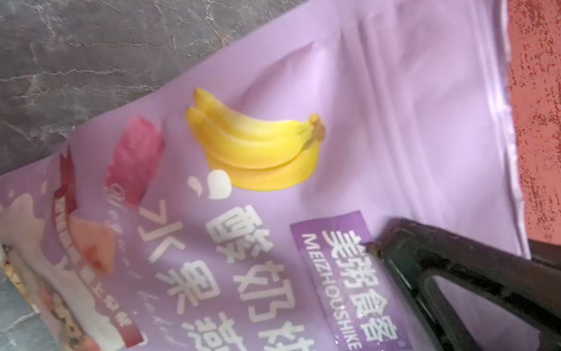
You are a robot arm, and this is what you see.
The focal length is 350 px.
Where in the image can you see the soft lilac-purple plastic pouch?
(x=312, y=200)
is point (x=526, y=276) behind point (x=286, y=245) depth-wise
No.
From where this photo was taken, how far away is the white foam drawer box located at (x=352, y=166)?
No white foam drawer box in view.
